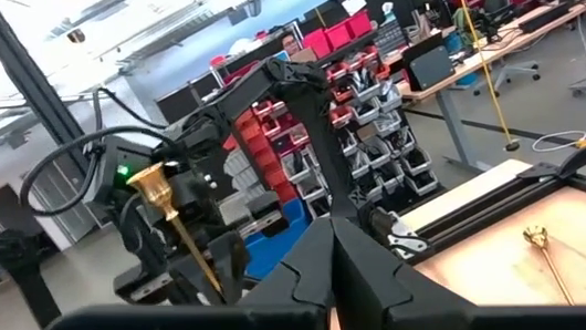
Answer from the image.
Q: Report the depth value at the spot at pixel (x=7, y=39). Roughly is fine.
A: 0.5 meters
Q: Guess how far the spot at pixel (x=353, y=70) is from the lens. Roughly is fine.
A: 2.2 meters
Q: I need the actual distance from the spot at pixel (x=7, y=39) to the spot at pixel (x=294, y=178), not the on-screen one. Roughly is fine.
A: 1.8 meters
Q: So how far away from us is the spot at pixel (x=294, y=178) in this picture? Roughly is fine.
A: 2.3 meters
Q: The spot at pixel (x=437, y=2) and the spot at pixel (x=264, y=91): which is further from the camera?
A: the spot at pixel (x=437, y=2)
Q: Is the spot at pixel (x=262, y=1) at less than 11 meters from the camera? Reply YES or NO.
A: YES
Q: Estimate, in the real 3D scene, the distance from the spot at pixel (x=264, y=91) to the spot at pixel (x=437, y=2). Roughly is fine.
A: 4.8 meters
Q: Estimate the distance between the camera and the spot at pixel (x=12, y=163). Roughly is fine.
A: 4.6 meters
